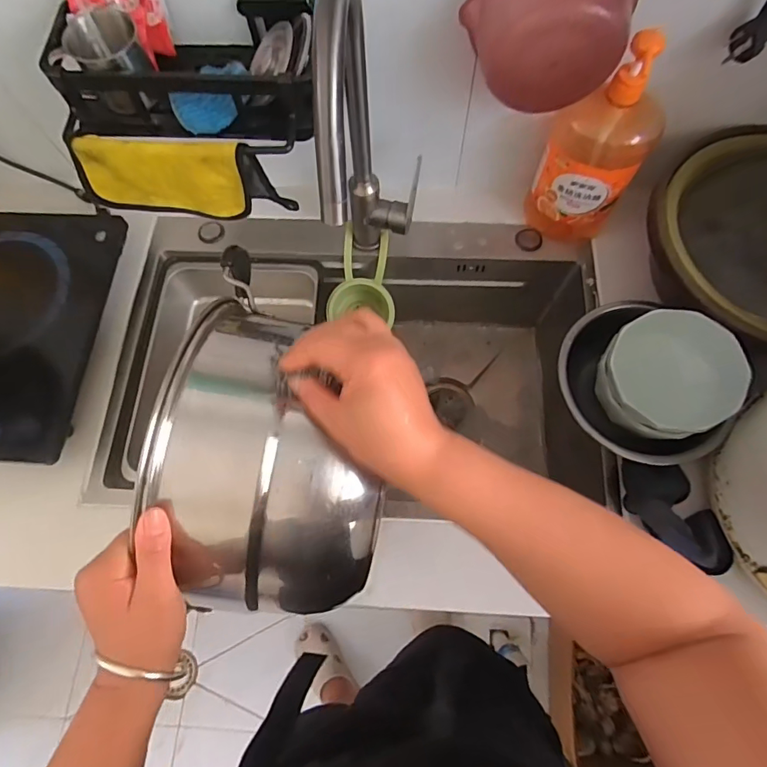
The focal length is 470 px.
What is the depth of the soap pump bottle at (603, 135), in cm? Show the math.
Opposite edges: (664, 34), (534, 228)
True size: about 29.6 cm
Size in the image = sqrt((664 - 534)^2 + (228 - 34)^2) = 234 px
Depth = focal length * true size / size in the image = 470 * 29.6 / 234 = 59.5 cm
